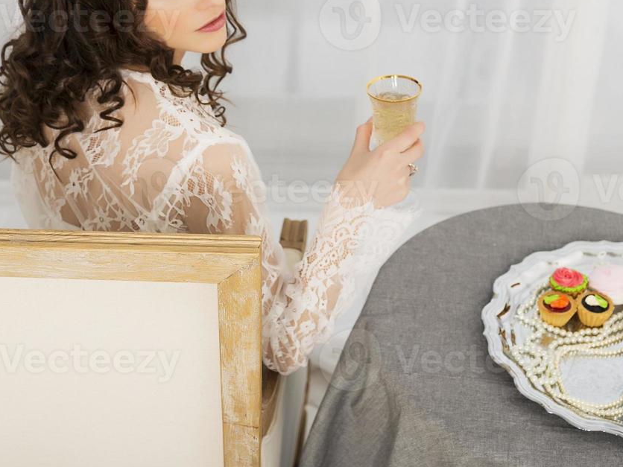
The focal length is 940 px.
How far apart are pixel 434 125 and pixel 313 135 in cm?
33

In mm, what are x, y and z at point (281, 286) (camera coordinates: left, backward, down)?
(49, -1569, 87)

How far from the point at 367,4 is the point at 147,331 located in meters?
1.43

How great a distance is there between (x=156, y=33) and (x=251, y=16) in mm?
879

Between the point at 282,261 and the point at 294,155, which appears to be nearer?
the point at 282,261

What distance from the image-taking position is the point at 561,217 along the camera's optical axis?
176cm

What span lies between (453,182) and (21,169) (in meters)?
1.34

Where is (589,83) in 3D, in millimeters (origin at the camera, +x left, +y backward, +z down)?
(-726, -2406, -393)

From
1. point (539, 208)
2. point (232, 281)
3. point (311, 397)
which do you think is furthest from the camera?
point (311, 397)

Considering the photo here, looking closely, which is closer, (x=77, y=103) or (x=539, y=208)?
(x=77, y=103)

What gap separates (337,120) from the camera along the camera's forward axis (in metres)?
2.57

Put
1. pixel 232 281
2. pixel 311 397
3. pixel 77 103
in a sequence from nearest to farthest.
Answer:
pixel 232 281 → pixel 77 103 → pixel 311 397

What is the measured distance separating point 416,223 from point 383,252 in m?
1.16

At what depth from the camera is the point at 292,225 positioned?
1913mm

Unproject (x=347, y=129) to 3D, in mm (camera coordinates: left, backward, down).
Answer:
(-99, -2577, -284)

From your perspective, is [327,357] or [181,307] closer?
[181,307]

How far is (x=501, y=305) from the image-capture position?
1.54 metres

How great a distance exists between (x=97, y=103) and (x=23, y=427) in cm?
50

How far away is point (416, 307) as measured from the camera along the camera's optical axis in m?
1.56

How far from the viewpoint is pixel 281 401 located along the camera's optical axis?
63.6 inches

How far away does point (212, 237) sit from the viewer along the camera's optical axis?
1004 millimetres

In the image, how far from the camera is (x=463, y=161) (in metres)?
2.60

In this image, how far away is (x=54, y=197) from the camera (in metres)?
1.57
